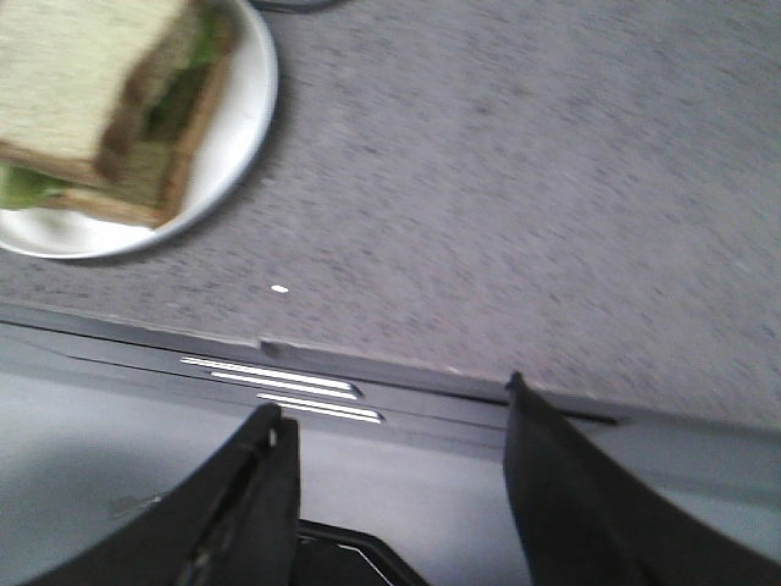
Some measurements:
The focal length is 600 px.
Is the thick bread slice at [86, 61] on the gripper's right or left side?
left
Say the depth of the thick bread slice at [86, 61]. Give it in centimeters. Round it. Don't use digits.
twenty-seven centimetres
